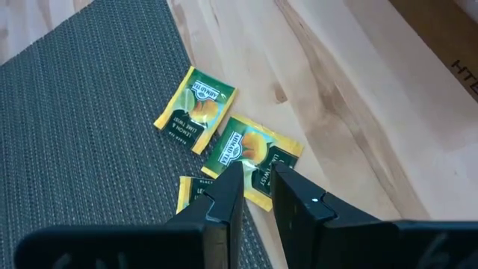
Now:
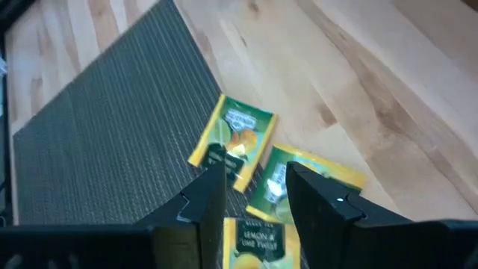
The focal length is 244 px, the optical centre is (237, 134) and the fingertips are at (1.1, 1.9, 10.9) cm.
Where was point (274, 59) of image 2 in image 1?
[241, 39]
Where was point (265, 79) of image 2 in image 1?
[231, 56]
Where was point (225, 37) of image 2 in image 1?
[200, 13]
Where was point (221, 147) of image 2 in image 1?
[185, 114]
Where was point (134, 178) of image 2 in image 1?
[101, 136]
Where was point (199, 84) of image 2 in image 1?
[171, 54]
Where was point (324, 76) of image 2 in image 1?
[282, 59]
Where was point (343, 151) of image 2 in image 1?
[288, 124]
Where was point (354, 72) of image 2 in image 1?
[306, 59]
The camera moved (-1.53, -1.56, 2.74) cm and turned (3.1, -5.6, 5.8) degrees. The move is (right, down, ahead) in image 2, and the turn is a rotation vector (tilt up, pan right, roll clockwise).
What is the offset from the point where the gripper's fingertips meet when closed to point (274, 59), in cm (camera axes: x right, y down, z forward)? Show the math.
In image 1: (241, 39)
Lens distortion: small
With the camera's turn undone = (241, 39) rotated by (-3.1, 5.6, -5.8) degrees = (256, 52)
Parallax in x = 256 - 274 = -18 px
Pixels from centre = 256 - 237 = 19 px
Depth = (focal length * move right - pixels from centre * move ahead) / parallax = (244 * (-1.53) - 19 * 2.74) / (-18) = (-373.32 - 52.06) / (-18) = -425.38 / (-18) = 23.6 cm
Right of the camera = (x - centre x) * depth / focal length = (274 - 237) * 23.6 / 244 = 3.6 cm
Down from the camera = (y - centre y) * depth / focal length = (59 - 134) * 23.6 / 244 = -7.3 cm
Offset = (right, down, depth) - fingertips = (3.6, -7.3, 23.6) - (1.1, 1.9, 10.9) = (2.5, -9.2, 12.7) cm
Between the fingers? no
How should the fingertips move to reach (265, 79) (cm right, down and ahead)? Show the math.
In image 1: (231, 56)
Lens distortion: small
With the camera's turn undone = (231, 56) rotated by (-3.1, 5.6, -5.8) degrees = (248, 70)
Parallax in x = 248 - 265 = -17 px
Pixels from centre = 248 - 237 = 11 px
Depth = (focal length * move right - pixels from centre * move ahead) / parallax = (244 * (-1.53) - 11 * 2.74) / (-17) = (-373.32 - 30.14) / (-17) = -403.46 / (-17) = 23.7 cm
Right of the camera = (x - centre x) * depth / focal length = (265 - 237) * 23.7 / 244 = 2.7 cm
Down from the camera = (y - centre y) * depth / focal length = (79 - 134) * 23.7 / 244 = -5.3 cm
Offset = (right, down, depth) - fingertips = (2.7, -5.3, 23.7) - (1.1, 1.9, 10.9) = (1.6, -7.2, 12.8) cm
Between the fingers? no
